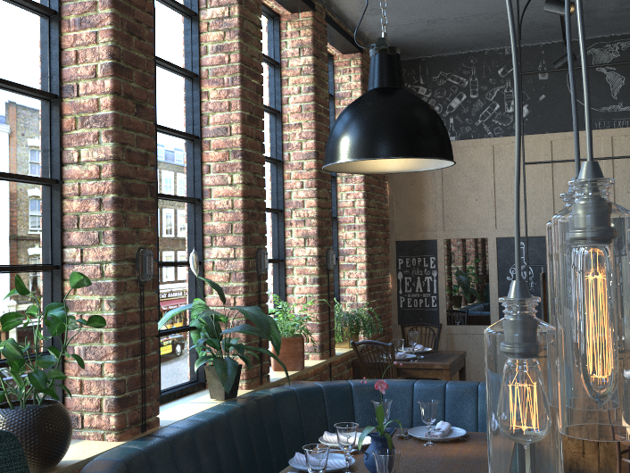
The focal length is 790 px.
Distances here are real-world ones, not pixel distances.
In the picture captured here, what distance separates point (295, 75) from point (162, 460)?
3.15 metres

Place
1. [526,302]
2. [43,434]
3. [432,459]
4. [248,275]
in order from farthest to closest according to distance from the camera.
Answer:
[248,275] > [432,459] > [43,434] > [526,302]

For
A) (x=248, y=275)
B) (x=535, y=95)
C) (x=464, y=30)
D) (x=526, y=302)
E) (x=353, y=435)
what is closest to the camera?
(x=526, y=302)

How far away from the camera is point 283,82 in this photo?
544cm

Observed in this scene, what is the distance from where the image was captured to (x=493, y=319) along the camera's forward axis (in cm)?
692

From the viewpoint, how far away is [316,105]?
5379 millimetres

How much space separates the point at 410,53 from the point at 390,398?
12.5 feet

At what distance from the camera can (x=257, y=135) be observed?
439 cm

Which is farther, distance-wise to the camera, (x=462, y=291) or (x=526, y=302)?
(x=462, y=291)

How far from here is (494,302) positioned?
6.91m

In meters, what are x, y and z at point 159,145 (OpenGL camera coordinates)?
(-0.79, 0.46, -3.94)

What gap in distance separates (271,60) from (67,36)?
2333 mm

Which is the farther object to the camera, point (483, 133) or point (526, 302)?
point (483, 133)

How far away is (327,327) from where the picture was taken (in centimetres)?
544

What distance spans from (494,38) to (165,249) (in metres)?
3.94

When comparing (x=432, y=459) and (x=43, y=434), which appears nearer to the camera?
(x=43, y=434)

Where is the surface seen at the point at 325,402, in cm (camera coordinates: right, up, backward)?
(6, -89, -423)

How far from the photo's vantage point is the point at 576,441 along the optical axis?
502 cm

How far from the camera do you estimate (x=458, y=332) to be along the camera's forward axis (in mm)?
7012

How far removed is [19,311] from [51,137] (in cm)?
71

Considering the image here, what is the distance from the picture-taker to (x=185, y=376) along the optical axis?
412cm

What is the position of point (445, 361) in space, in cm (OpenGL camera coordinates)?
(95, -91, -578)

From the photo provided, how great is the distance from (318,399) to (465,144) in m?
3.53
